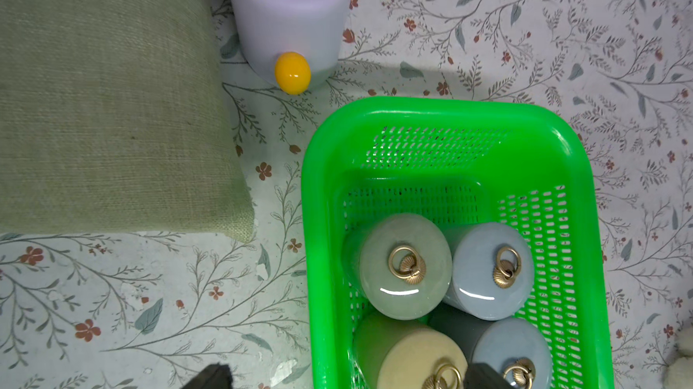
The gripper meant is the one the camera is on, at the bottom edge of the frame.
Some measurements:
<question>Horizontal alignment with the bright green basket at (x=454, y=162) requires moving which way, left or right?
[A] left [B] right</question>
<answer>B</answer>
<question>What is the projected distance from the fingertips to the bright green basket along the approach direction?
[A] 75.8 centimeters [B] 41.0 centimeters [C] 22.2 centimeters</question>
<answer>C</answer>
